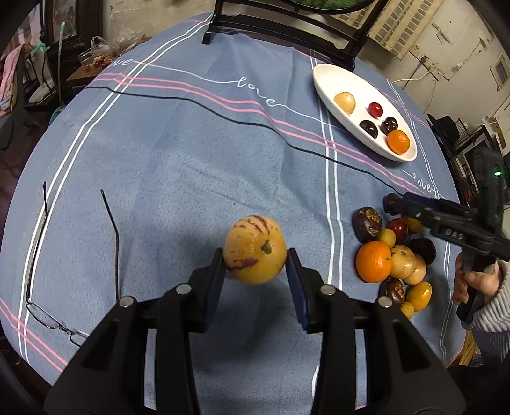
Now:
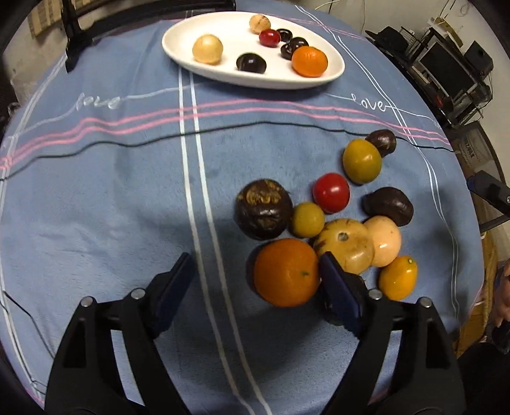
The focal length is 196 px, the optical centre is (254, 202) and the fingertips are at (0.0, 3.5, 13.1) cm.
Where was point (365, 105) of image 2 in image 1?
[420, 184]
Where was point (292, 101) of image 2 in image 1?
[383, 165]
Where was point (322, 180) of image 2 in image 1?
[395, 220]
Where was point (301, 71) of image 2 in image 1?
[391, 146]
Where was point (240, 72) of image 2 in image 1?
[364, 132]
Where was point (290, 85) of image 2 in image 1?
[385, 154]
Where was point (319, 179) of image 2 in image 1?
[394, 219]
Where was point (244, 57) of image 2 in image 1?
[368, 123]
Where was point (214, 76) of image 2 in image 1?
[347, 126]
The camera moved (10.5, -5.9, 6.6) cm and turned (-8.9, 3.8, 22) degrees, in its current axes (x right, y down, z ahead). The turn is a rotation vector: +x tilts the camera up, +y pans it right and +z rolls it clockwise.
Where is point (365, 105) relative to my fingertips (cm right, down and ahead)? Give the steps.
In image 1: (420, 184)
Lens distortion: too large to triangulate
Depth ≈ 22.5 cm
Right of the camera ≈ 16.1 cm
Down from the camera ≈ -14.0 cm
From the fingertips = (right, down, depth) − fingertips = (16.1, -14.0, 22.5) − (0.0, 3.5, 13.1) = (16.1, -17.5, 9.4) cm
Would closing now pinch that exact spot? no
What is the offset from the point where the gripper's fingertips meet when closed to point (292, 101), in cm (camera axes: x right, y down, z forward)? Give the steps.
In image 1: (383, 165)
Lens distortion: too large to triangulate
Depth ≈ 19.6 cm
Right of the camera ≈ 4.3 cm
Down from the camera ≈ -11.4 cm
From the fingertips = (right, down, depth) − fingertips = (4.3, -11.4, 19.6) − (0.0, 3.5, 13.1) = (4.3, -14.9, 6.5) cm
Would closing now pinch that exact spot? no
